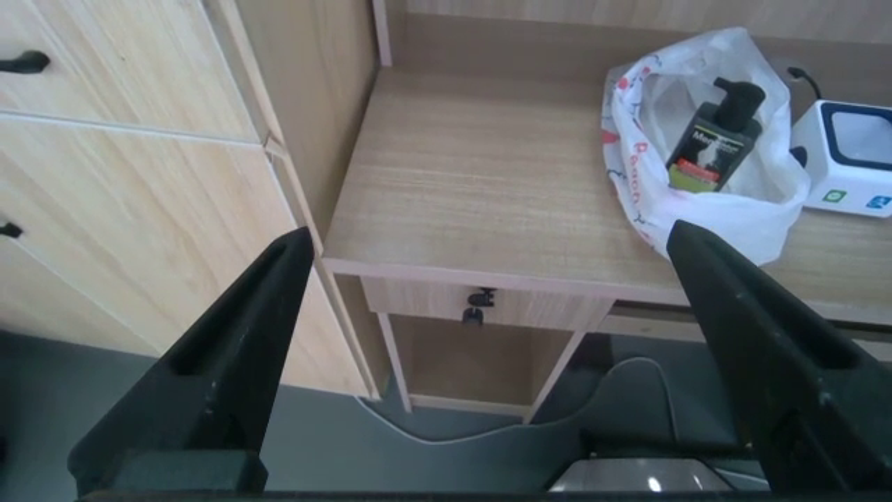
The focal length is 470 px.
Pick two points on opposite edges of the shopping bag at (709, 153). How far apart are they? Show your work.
Real size ~ 21.3 cm
Edges: (609, 177), (790, 135)
Size in the image = sqrt((790 - 609)**2 + (177 - 135)**2) = 186 px
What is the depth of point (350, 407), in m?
1.090
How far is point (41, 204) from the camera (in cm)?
55.3
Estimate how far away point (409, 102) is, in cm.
60.5
